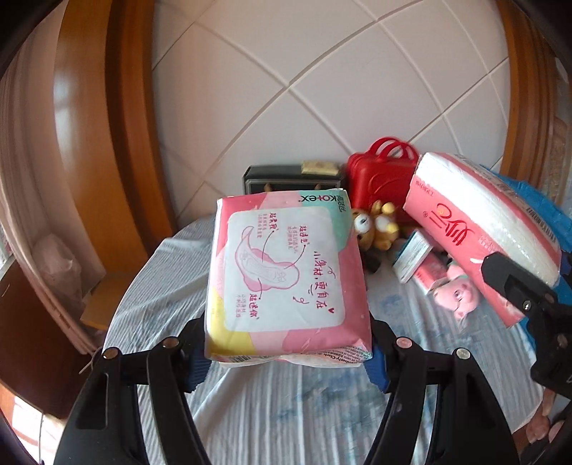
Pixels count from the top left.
<question>How much distance separates the camera from the white padded headboard seen at (322,89)? [cm] Digits only.</question>
<answer>53.8</answer>
<question>Give the depth of the striped bedsheet seen at (286,411) relative to the camera. [cm] Digits only.</question>
<answer>23.0</answer>
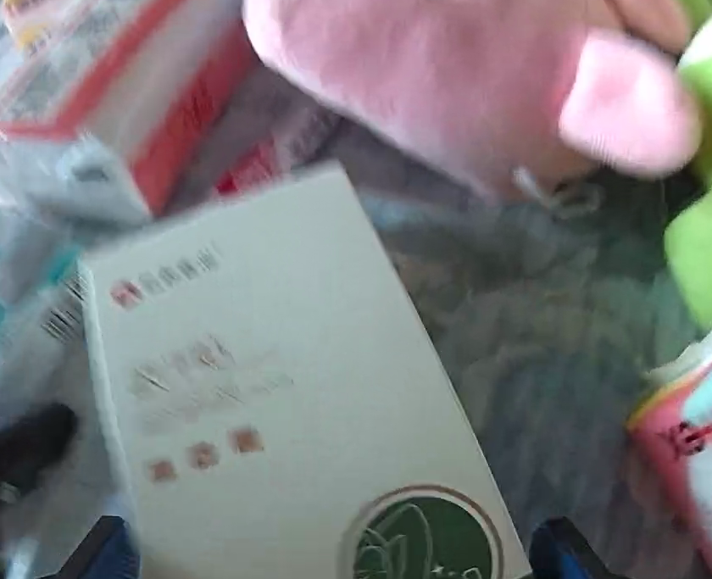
<question>How much distance separates the camera from the point at (220,457)? [cm] Digits only.</question>
<answer>9.1</answer>
<question>Give the depth of the point at (452,396) relative to the camera. [cm] Digits only.</question>
<answer>9.5</answer>
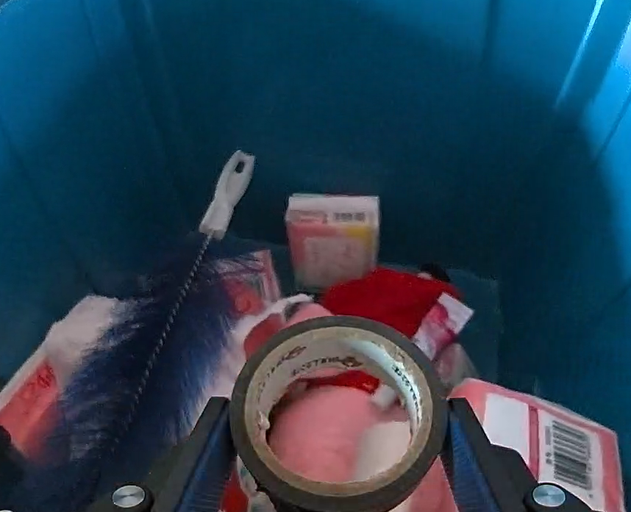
<question>How much distance separates the camera from the point at (358,156)? [cm] Digits only.</question>
<answer>36.3</answer>
<question>Give the depth of the point at (145,42) relative to the camera. [cm] Digits only.</question>
<answer>30.3</answer>
